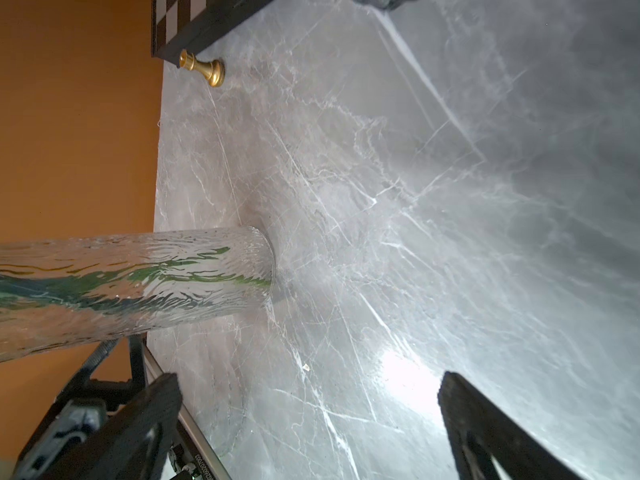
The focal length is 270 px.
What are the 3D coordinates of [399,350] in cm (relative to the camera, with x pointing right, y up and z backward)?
(5.4, -7.1, -19.1)

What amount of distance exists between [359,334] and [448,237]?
94 mm

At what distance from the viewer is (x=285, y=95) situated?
25.4cm

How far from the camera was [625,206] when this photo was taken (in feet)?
0.403

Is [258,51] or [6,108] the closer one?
[258,51]

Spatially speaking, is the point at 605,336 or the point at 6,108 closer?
the point at 605,336

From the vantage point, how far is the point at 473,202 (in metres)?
0.159

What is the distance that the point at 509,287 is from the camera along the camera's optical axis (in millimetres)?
150

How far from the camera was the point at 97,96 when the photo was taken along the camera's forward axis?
0.415m

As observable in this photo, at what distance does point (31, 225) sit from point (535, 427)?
62.6cm

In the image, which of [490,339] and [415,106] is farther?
[415,106]

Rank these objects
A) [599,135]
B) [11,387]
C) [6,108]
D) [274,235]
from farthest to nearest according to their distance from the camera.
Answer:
[11,387] → [6,108] → [274,235] → [599,135]

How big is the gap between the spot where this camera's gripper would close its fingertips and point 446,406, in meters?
0.047

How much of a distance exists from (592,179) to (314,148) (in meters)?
0.174

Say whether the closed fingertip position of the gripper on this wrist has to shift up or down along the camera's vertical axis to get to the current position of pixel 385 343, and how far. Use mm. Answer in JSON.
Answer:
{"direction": "down", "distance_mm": 20}

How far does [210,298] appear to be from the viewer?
0.229 meters

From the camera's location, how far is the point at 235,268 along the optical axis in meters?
0.243

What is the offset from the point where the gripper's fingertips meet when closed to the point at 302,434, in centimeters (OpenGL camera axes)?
(-1.4, -12.0, -15.8)

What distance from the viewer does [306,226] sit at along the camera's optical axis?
0.794 ft

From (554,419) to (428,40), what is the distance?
209 mm

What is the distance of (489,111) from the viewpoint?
153mm

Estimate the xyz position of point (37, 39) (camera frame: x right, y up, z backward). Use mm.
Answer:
(-401, 265, -357)

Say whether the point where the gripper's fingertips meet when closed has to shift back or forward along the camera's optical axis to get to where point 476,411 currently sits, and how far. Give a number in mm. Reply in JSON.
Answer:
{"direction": "back", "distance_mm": 18}

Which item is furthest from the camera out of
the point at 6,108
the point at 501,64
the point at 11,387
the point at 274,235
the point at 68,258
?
the point at 11,387

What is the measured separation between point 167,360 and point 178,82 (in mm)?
426

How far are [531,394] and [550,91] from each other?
5.64 inches

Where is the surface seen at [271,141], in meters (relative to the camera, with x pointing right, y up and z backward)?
(-0.049, 0.093, -0.268)
